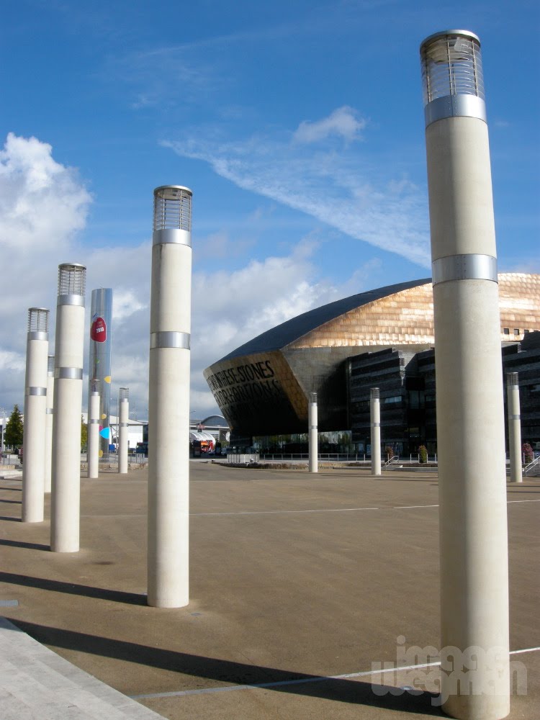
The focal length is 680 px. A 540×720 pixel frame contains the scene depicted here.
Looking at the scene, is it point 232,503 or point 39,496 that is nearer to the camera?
point 39,496

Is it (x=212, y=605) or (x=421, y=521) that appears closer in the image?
(x=212, y=605)

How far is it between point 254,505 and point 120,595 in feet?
41.4

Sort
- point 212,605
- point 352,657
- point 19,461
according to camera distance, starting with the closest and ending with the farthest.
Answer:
point 352,657
point 212,605
point 19,461

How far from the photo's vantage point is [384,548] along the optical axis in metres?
13.3

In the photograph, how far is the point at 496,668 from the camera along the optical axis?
5.35 m

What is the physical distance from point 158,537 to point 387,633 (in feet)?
10.3

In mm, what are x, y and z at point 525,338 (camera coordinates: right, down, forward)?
(25850, -2224, 68875)

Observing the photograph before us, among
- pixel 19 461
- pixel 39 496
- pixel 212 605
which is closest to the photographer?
pixel 212 605

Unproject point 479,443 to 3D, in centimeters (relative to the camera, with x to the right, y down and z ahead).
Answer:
(172, 68, 560)

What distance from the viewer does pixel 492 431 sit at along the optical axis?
563 centimetres

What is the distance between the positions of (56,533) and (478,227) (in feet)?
32.1

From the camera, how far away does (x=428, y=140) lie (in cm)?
618

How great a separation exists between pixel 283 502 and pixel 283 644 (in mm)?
15678

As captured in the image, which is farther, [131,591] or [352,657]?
[131,591]

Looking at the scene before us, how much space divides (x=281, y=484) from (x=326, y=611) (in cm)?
2355

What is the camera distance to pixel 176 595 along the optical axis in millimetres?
8789

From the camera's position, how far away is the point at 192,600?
9.16 meters

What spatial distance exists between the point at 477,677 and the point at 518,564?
703 cm

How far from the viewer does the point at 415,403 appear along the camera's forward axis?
242 ft

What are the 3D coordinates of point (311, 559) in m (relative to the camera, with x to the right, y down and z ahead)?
(0.74, 3.54, 12.09)

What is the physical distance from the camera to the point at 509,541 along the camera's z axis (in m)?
14.2

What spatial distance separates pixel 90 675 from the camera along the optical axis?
19.8 feet
